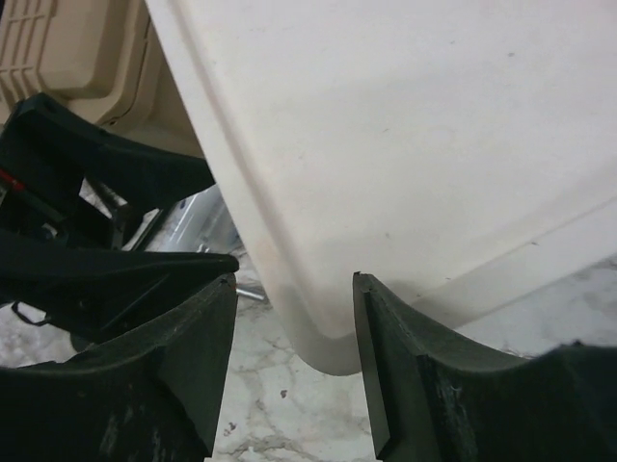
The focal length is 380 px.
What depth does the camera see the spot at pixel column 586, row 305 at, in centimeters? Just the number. 33.0
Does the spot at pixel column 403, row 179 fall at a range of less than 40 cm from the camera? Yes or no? Yes
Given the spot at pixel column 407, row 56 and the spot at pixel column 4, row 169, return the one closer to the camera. spot at pixel column 407, row 56
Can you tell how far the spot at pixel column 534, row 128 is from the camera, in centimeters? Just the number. 14.3
